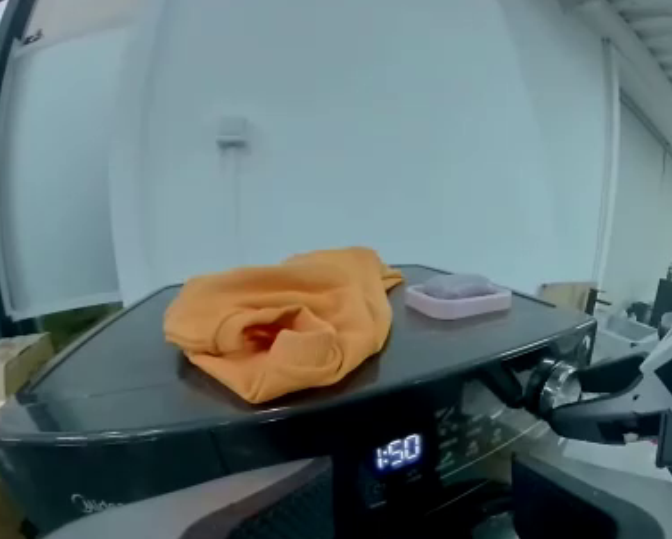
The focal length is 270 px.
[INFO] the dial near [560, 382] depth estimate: 17.3 cm
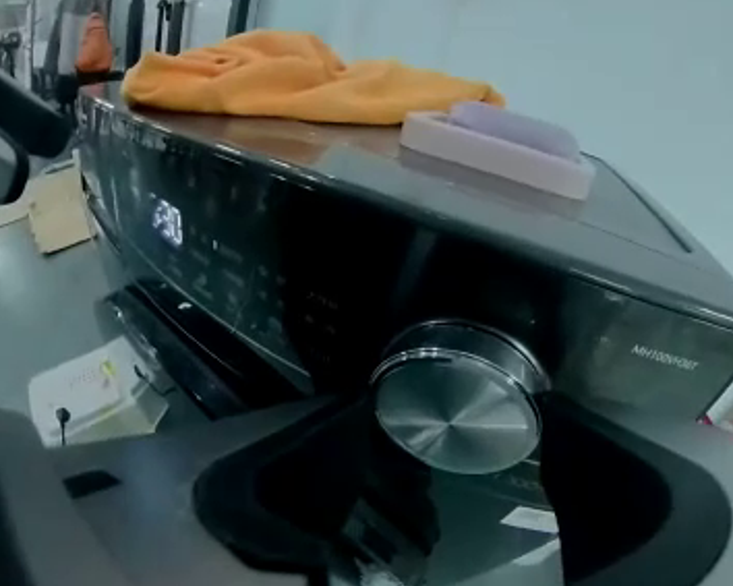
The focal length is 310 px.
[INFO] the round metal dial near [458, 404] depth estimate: 10.0 cm
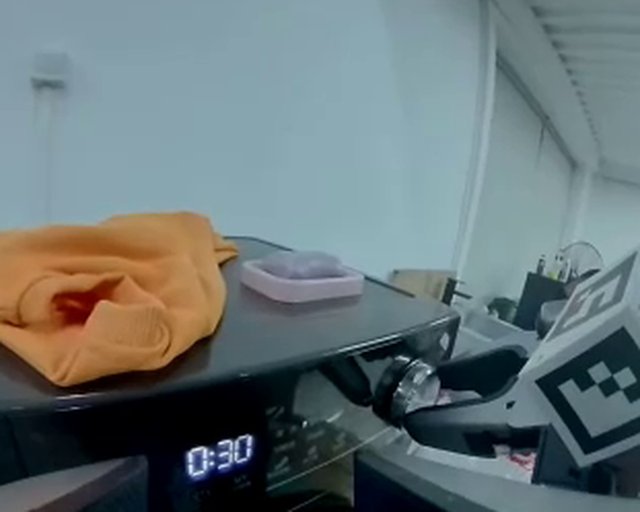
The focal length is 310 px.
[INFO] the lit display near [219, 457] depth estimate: 14.2 cm
